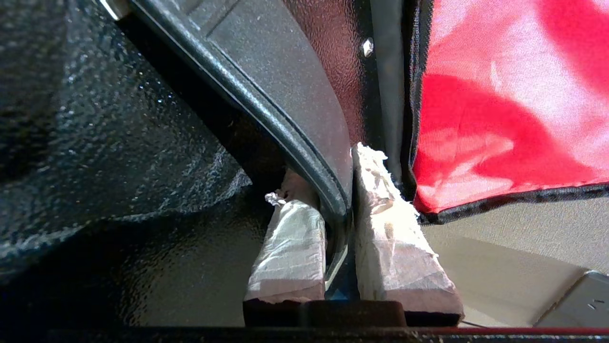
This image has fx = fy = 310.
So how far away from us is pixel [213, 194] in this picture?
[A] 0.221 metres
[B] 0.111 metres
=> [B]
